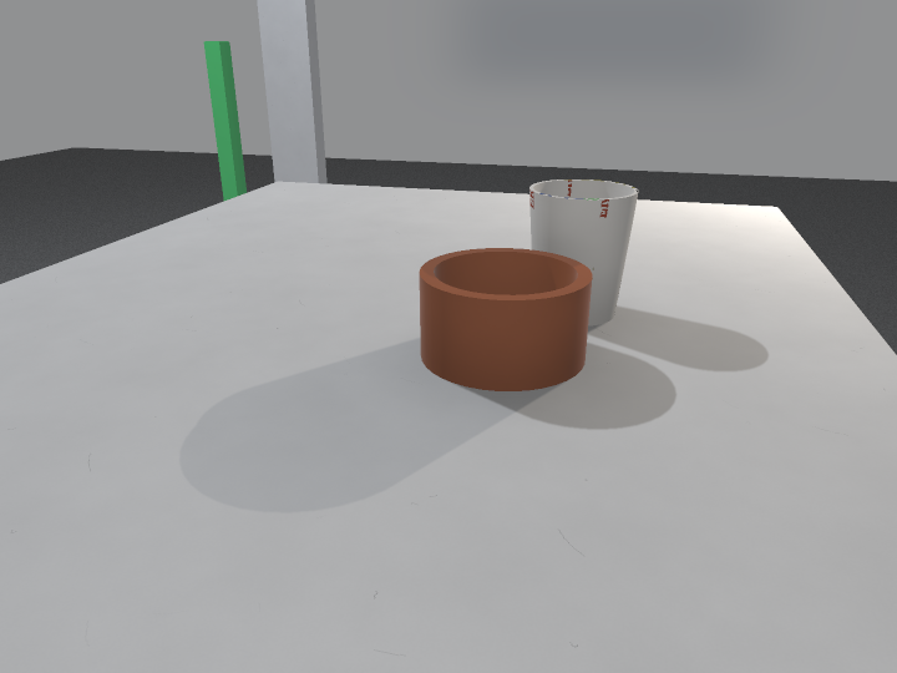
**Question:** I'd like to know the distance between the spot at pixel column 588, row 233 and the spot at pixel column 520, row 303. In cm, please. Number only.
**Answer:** 9.4

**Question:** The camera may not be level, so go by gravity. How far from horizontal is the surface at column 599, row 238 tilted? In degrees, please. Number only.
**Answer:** 85

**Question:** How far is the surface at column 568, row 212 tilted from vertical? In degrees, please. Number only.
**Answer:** 4

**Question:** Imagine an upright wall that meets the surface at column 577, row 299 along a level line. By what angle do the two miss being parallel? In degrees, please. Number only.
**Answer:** 0

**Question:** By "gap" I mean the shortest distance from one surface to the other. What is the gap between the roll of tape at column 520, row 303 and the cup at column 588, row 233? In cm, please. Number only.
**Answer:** 0.8

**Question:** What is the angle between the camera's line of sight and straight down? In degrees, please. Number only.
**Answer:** 67

